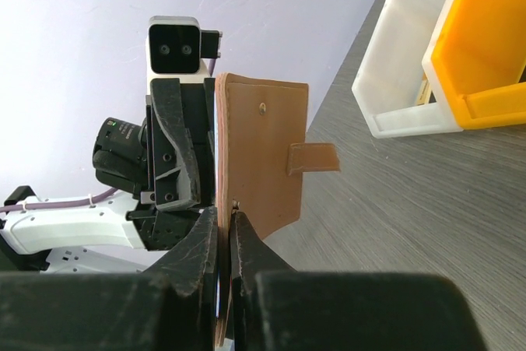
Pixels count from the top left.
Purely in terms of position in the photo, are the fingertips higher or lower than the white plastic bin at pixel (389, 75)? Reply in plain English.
The fingertips are lower in the photo.
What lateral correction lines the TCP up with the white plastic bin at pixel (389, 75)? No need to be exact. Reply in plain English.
Approximately 182 mm to the right.
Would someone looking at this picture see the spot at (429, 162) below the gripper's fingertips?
No.
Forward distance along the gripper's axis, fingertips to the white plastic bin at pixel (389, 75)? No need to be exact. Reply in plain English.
The white plastic bin at pixel (389, 75) is 251 mm ahead.
